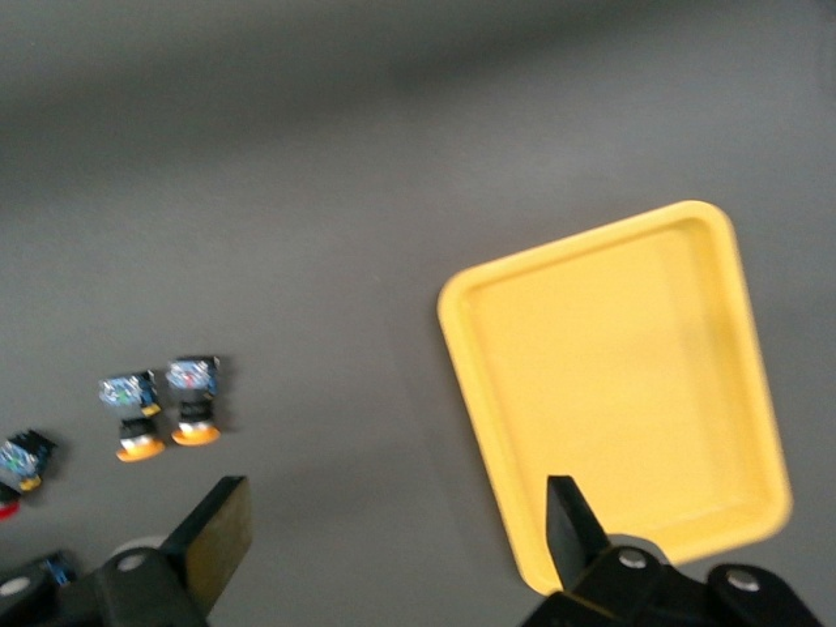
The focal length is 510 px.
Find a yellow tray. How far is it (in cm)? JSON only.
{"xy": [602, 345], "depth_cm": 48.0}
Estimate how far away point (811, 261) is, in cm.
47.2
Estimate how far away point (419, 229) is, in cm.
46.5
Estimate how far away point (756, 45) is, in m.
0.443
